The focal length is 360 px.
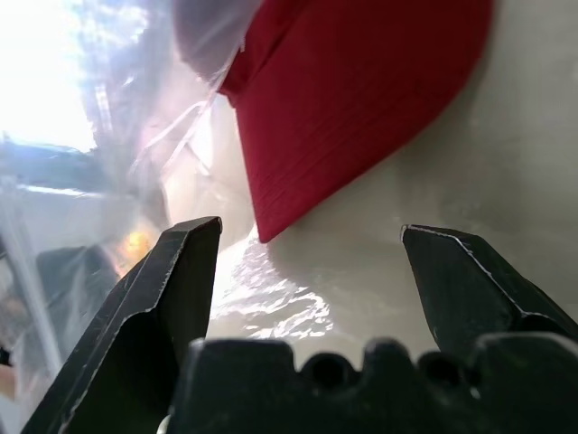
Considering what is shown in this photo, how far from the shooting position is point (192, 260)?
75mm

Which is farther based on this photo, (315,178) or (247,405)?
(315,178)

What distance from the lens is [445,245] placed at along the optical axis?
8.0 centimetres

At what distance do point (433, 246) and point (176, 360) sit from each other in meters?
0.062

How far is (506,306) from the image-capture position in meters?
0.062

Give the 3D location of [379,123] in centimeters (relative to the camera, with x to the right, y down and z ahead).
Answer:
(3.0, -2.9, 11.0)

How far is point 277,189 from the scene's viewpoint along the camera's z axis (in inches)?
5.66

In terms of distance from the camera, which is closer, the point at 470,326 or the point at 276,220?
the point at 470,326

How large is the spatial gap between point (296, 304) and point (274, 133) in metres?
0.070

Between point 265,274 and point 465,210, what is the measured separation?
0.091 m

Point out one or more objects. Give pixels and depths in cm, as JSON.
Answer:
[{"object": "cap", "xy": [361, 100], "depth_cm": 11.1}]

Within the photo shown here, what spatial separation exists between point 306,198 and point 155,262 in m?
0.075

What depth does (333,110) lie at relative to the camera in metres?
0.118

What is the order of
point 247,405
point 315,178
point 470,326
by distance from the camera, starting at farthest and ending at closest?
point 315,178
point 470,326
point 247,405

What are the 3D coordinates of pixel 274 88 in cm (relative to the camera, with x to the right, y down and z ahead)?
(-0.4, -5.1, 14.1)

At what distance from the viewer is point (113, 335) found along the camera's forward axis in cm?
5.5

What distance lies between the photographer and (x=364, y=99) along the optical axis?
0.364 ft

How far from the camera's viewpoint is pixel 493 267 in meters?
0.069
